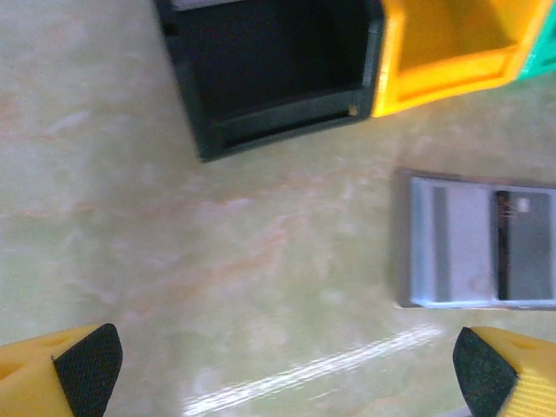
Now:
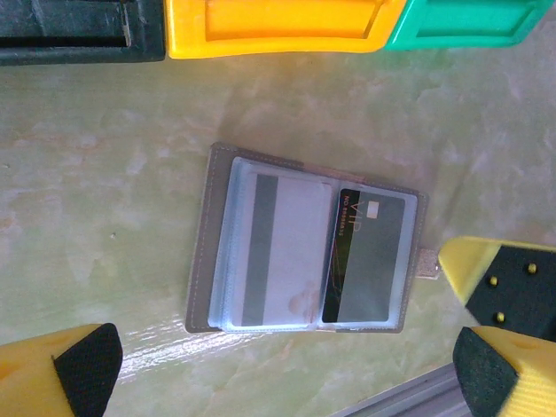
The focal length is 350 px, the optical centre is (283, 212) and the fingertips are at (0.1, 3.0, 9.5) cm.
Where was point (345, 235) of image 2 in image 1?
[504, 227]
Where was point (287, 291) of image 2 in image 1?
[466, 274]
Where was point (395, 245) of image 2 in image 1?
[547, 232]
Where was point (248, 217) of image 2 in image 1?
[429, 219]
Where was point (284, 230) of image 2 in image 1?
[456, 226]
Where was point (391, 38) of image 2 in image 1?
[522, 71]
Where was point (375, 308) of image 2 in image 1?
[540, 287]
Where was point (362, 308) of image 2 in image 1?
[529, 287]
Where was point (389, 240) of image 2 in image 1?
[542, 228]
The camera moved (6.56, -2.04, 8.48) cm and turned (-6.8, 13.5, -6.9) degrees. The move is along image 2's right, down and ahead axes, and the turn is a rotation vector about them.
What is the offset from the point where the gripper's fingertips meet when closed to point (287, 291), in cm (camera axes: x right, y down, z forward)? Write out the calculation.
In image 1: (466, 274)
Lens distortion: small
Corrected for the turn = (466, 274) rotated by (6.8, -13.5, 6.9) degrees = (364, 243)
Shift in x = 364 − 287 = 77 px
Pixels from centre = 364 − 283 = 81 px
Depth = (focal length × move right − pixels from centre × move ahead) / shift = (350 × 6.56 − 81 × 8.48) / 77 = (2296 − 686.88) / 77 = 1609.12 / 77 = 20.9 cm
Right of the camera = (x − centre x) × depth / focal length = (287 − 283) × 20.9 / 350 = 0.2 cm
Down from the camera = (y − centre y) × depth / focal length = (291 − 212) × 20.9 / 350 = 4.7 cm
Offset = (right, down, depth) − fingertips = (0.2, 4.7, 20.9) − (0.1, 3.0, 9.5) = (0.1, 1.7, 11.4) cm
If I closed now, would that point be between the fingertips? no
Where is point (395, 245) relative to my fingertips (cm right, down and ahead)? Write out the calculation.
In image 1: (547, 232)
Lens distortion: small, but the point shifts too little to triangulate reliably
Estimated depth ≈ 23.9 cm
Right of the camera = (x − centre x) × depth / focal length = (395 − 283) × 23.9 / 350 = 7.6 cm
Down from the camera = (y − centre y) × depth / focal length = (245 − 212) × 23.9 / 350 = 2.3 cm
Offset = (right, down, depth) − fingertips = (7.6, 2.3, 23.9) − (0.1, 3.0, 9.5) = (7.5, -0.7, 14.4) cm
If I closed now, would that point be between the fingertips? no
